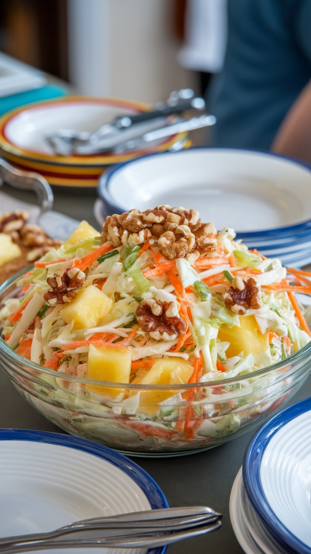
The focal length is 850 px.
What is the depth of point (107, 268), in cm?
60.4
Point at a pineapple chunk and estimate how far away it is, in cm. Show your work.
Position in the image: (165, 377)
Edges: (140, 397), (186, 360)
Apparent size = √((186 − 140)² + (397 − 360)²) = 59 px
True size ≈ 3.8 cm
Distance from the camera = focal length × true size / apparent size = 850 × 3.8 / 59 = 54.7 cm
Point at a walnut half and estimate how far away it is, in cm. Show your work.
Position in the image: (160, 319)
Edges: (138, 306), (184, 333)
Apparent size = √((184 − 138)² + (333 − 306)²) = 53 px
True size ≈ 3.5 cm
Distance from the camera = focal length × true size / apparent size = 850 × 3.5 / 53 = 56.1 cm
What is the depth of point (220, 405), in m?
0.54
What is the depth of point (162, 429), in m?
0.54
